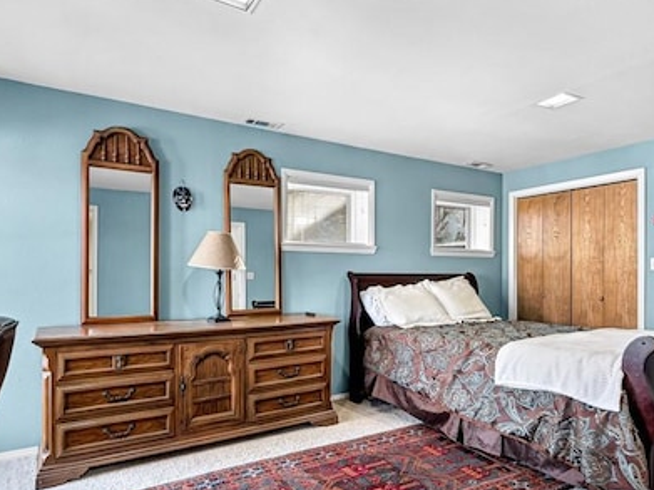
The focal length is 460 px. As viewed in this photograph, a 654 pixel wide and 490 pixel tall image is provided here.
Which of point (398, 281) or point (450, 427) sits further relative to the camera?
point (398, 281)

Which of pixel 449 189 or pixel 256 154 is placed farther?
pixel 449 189

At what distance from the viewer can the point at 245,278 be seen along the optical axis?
3678mm

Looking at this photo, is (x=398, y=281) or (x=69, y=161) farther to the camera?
(x=398, y=281)

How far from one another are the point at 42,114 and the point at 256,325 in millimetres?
1943

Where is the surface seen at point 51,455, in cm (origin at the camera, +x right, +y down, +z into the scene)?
(-151, 115, 239)

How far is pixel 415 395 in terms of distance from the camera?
11.2 feet

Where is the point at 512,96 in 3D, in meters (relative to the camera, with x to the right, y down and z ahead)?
(1.24, -0.99, 3.24)

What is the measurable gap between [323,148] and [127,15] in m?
2.20

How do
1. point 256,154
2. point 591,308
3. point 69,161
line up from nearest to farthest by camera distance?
1. point 69,161
2. point 256,154
3. point 591,308

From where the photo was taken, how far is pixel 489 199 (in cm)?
536

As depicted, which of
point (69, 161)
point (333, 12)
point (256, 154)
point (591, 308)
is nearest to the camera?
point (333, 12)

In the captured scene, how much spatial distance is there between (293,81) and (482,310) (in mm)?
2746

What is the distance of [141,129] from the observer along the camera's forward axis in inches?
131

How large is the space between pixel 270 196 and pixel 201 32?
1.63 meters

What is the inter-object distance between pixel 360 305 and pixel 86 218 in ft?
7.67

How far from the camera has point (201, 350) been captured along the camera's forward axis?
9.51 feet

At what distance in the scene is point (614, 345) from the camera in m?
2.66

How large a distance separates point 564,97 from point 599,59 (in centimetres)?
57

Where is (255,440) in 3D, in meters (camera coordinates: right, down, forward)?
(-0.50, 1.34, 3.05)

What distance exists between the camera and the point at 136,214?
3256mm

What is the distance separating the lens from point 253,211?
3.78 meters

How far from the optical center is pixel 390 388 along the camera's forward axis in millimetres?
3719
